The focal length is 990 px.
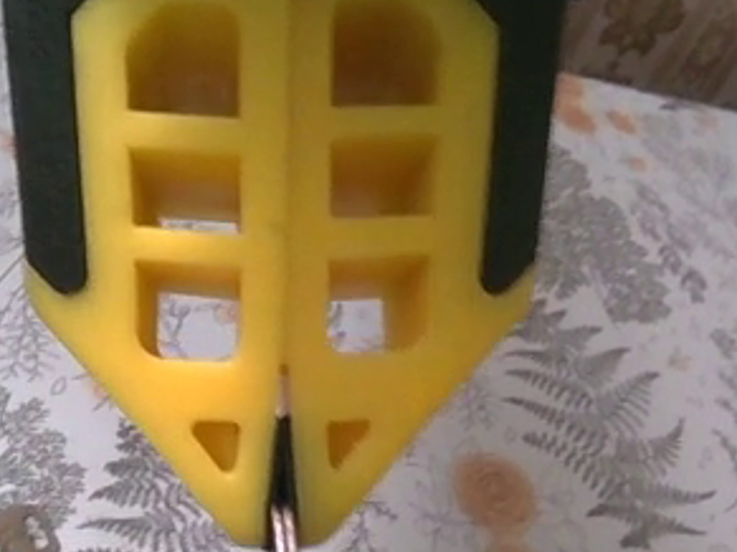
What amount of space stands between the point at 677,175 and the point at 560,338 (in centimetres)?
21.1

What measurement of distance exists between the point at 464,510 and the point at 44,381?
183mm

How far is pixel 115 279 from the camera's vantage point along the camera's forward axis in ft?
0.318

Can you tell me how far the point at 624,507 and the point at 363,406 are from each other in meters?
0.376

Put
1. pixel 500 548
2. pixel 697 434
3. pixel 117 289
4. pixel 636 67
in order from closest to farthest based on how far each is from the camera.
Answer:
pixel 117 289 → pixel 500 548 → pixel 697 434 → pixel 636 67

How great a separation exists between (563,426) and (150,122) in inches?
15.86

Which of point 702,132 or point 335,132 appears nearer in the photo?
point 335,132

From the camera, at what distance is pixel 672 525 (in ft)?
1.479

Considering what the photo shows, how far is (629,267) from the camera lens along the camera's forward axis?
1.907 feet

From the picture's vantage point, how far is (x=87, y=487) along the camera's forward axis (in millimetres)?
363

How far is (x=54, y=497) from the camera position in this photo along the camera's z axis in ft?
1.164

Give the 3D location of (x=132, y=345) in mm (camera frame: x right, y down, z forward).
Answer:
(-24, 7, 98)

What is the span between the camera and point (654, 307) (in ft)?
1.847

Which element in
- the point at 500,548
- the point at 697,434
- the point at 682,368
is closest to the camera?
the point at 500,548

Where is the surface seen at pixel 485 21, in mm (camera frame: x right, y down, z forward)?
(11, -24, 98)

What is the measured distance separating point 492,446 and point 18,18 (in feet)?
1.244

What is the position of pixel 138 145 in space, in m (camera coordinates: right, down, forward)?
(-0.022, -0.012, 0.095)

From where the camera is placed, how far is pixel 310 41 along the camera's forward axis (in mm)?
96

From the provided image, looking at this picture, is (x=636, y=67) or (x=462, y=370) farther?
(x=636, y=67)

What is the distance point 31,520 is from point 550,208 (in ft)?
1.188

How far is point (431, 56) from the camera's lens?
0.327 ft

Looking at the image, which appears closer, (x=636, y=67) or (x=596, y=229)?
(x=596, y=229)

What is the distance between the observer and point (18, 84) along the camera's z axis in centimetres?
9.3
